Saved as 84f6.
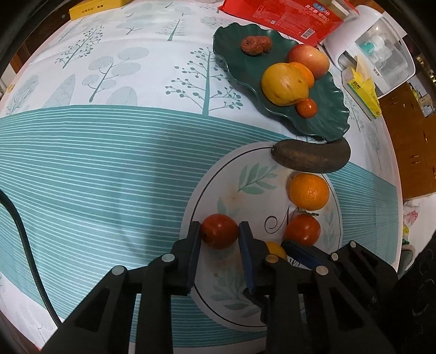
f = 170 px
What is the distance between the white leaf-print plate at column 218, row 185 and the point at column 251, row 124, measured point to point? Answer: 0.075 metres
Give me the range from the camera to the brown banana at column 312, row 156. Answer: 0.142 metres
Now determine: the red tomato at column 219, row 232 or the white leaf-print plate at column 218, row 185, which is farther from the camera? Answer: the white leaf-print plate
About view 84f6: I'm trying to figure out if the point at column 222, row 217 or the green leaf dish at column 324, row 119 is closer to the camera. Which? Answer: the point at column 222, row 217
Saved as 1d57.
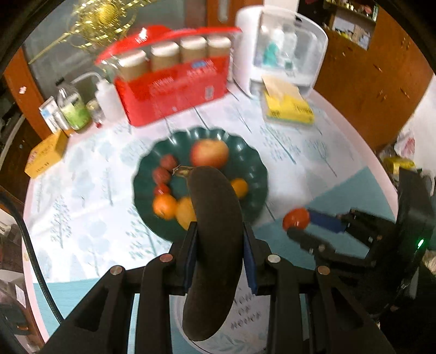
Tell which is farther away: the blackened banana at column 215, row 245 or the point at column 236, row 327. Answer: the point at column 236, row 327
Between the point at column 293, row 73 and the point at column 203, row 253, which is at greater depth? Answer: the point at column 293, row 73
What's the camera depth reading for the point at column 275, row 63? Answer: 0.365 metres
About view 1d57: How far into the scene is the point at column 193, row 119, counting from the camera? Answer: 0.395 metres
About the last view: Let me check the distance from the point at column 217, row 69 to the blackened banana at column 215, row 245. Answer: 0.394 metres
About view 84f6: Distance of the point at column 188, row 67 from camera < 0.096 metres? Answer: no
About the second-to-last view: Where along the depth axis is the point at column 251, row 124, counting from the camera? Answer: 0.163 metres
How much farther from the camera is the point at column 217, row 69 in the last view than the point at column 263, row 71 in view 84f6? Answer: 0.151 metres
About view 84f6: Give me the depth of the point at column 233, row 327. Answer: 0.117 metres
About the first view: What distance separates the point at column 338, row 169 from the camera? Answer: 0.163 metres
